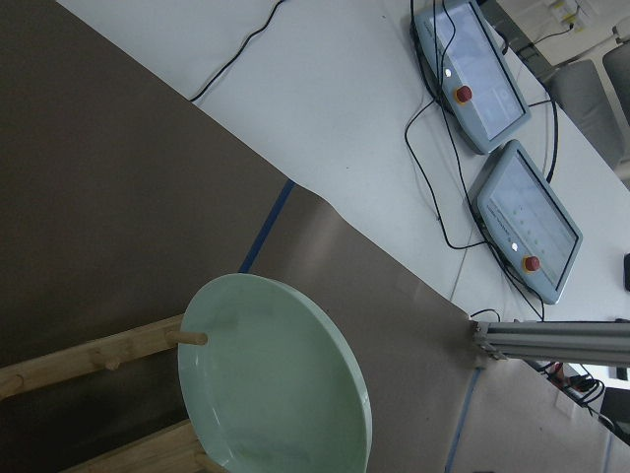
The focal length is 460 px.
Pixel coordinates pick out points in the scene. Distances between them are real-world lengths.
[request] What distance separates the spot at 64,35 from the spot at 282,129?
[reply] About 0.314 meters, straight-line.
[request] hey which is further back, the spot at 628,63 or the spot at 282,129
[reply] I think the spot at 628,63.
[request] What is the true 3D distance from the spot at 217,230 to the spot at 45,388?
[reply] About 0.217 meters, straight-line.
[request] Length of the straight line joining the spot at 628,63 and the spot at 484,379?
[reply] Around 1.812 meters, point to point.
[request] What's the z-distance of the spot at 227,396 from the camera?
[reply] 0.378 meters or so.
[request] The spot at 64,35 closer than the spot at 484,379? Return a boolean.
[reply] True
[request] Between the spot at 45,388 and the spot at 217,230, which is nearer the lens?
[reply] Pretty sure it's the spot at 45,388.
